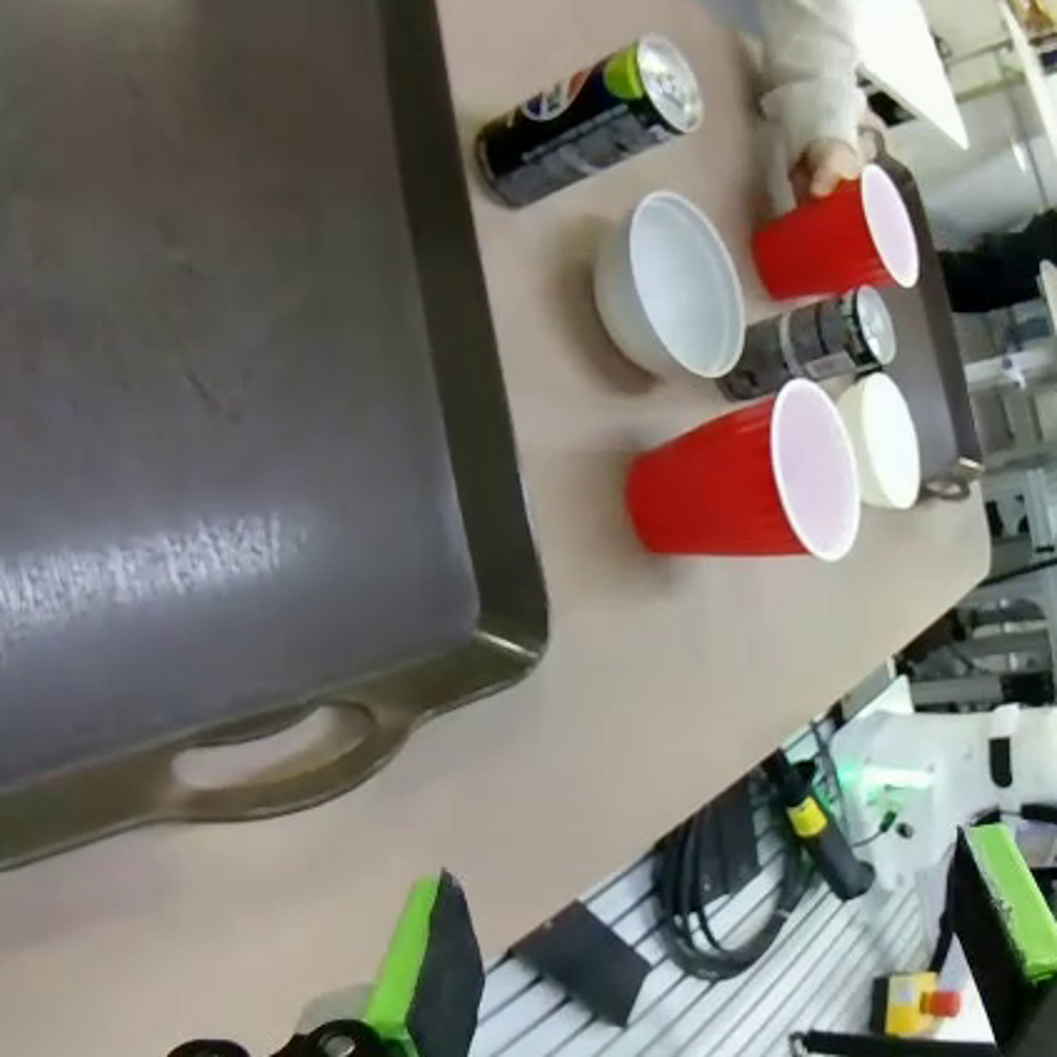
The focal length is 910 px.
> After exchanging the two side halves of this picture, would the left half contain the red cup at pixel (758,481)?
yes
> From which side should air be blown at the red cup to move it away from the photo's middle, left or right?
left
